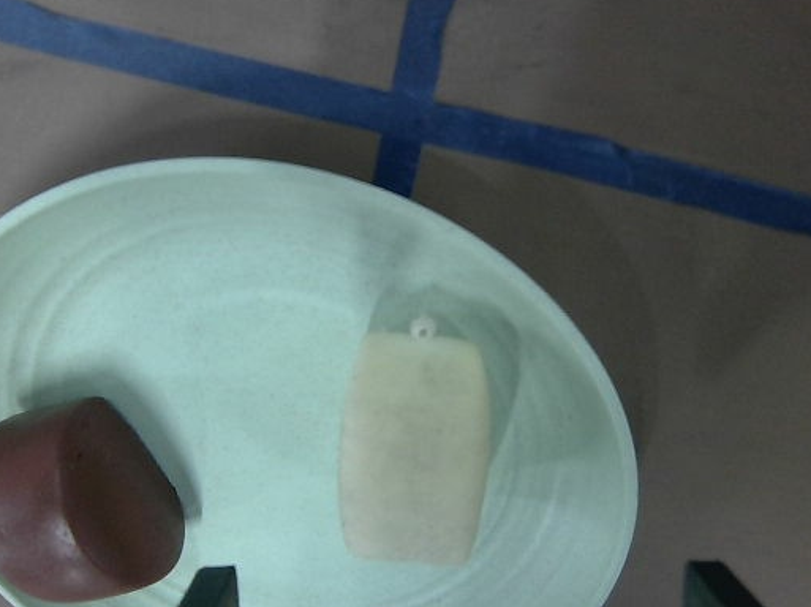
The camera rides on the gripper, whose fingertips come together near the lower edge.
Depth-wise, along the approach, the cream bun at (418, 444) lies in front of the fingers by 0.5 inches.
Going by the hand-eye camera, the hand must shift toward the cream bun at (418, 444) up.
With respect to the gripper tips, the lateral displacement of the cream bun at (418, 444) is 0.3 inches to the left.
